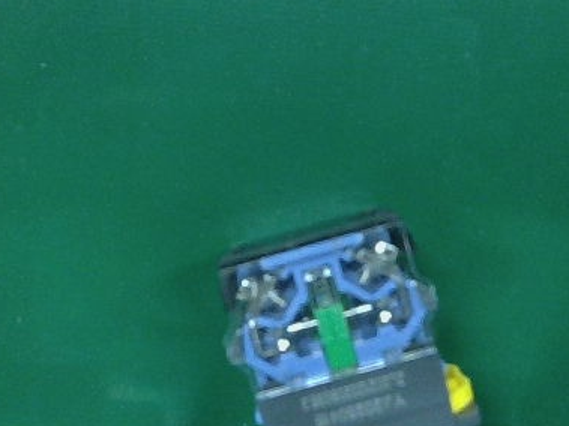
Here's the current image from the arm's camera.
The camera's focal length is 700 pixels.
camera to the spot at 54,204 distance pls 139 millimetres
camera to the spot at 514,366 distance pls 142 millimetres
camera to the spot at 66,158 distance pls 138 millimetres
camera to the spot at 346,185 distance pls 138 millimetres
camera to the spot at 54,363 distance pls 143 millimetres
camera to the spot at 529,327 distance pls 141 millimetres
